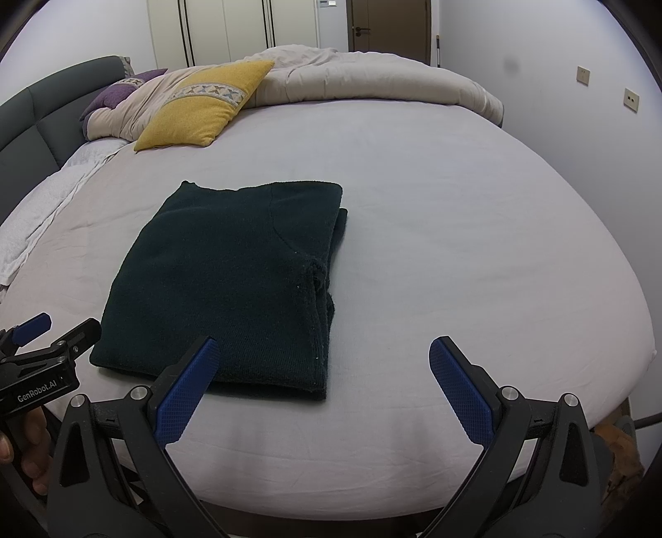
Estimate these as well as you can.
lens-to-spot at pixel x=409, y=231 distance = 26.9 centimetres
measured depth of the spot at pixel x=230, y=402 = 15.9 centimetres
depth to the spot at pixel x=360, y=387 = 16.5 centimetres
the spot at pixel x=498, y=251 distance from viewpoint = 24.1 centimetres
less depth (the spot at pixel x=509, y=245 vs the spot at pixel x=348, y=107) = The spot at pixel x=509, y=245
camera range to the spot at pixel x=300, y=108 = 63.9 centimetres
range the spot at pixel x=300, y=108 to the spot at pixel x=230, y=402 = 74.6 centimetres
